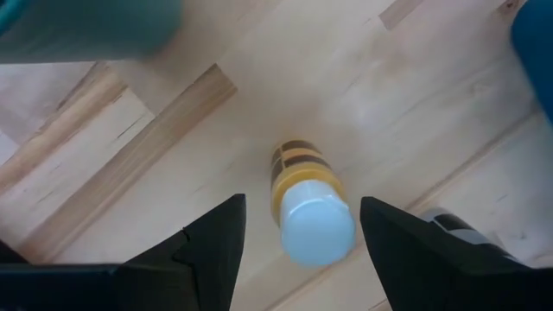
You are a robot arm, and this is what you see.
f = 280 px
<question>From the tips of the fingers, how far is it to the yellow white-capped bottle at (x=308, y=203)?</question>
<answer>1.5 centimeters</answer>
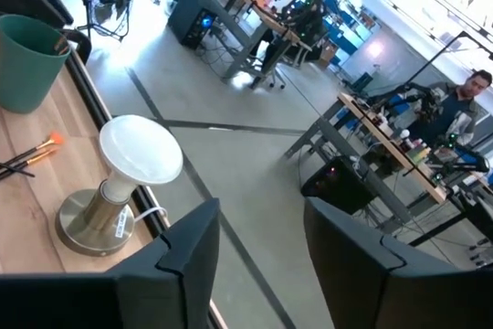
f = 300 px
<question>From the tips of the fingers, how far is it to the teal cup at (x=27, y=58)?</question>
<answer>43.1 centimeters</answer>
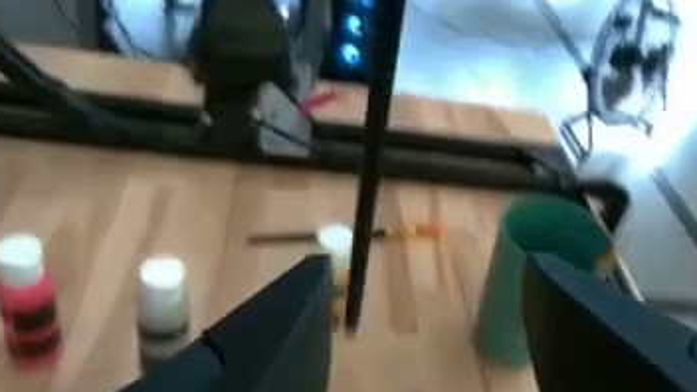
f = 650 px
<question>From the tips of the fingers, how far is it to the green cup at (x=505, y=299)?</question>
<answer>38.2 centimeters</answer>
